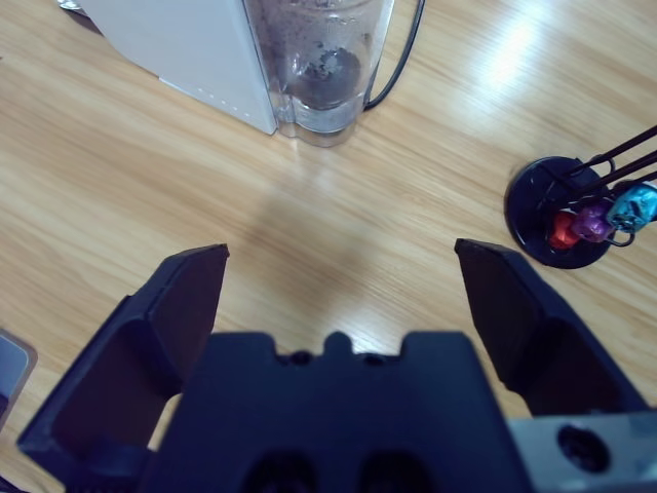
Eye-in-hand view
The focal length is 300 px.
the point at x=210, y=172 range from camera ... 28.4 cm
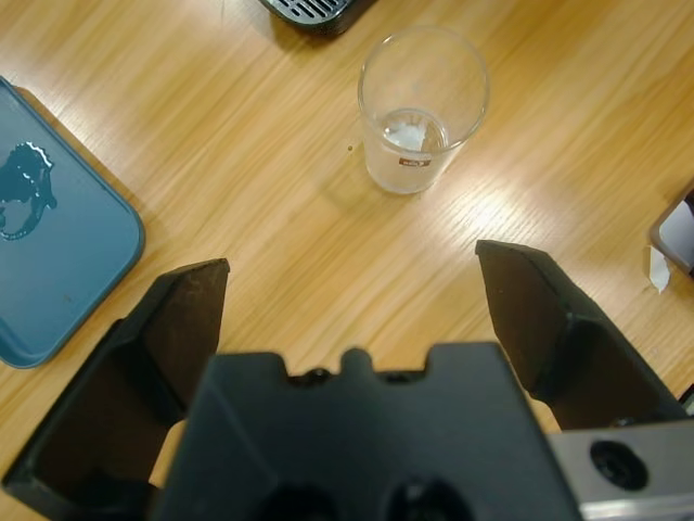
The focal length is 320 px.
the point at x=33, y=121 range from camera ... 27.0 cm
